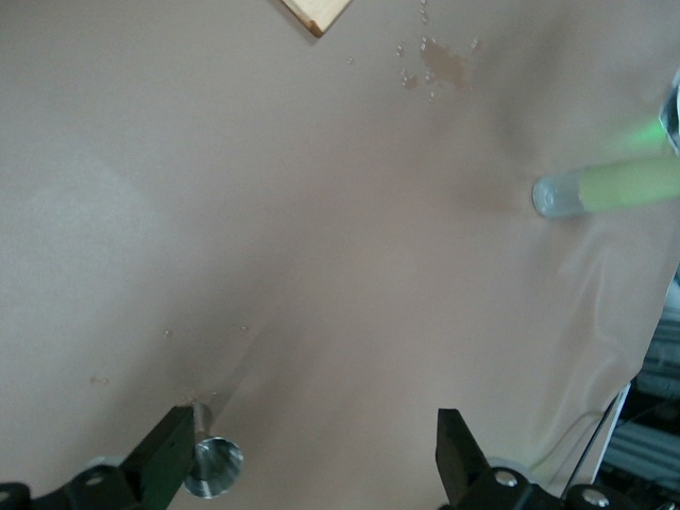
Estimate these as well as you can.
Prompt: Camera-to-point x=555, y=417 range?
Response: 704mm

Prompt: Any jigger in view? (yes/no)
Response: yes

